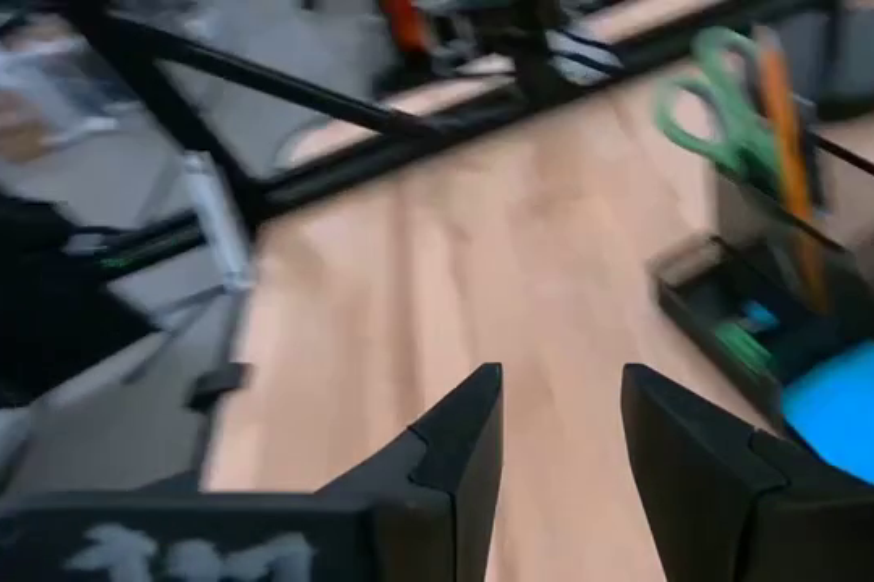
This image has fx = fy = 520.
How far is the green-handled scissors from where the fingertips are? I need it in centimeters.
=> ~23.9 centimeters
you're the gripper. is the yellow pencil less than 12 centimeters from your fingertips?
=> No
